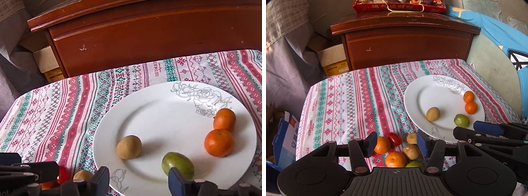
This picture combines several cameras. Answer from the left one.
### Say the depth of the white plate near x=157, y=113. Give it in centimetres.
about 29.9 centimetres

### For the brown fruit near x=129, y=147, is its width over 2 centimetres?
yes

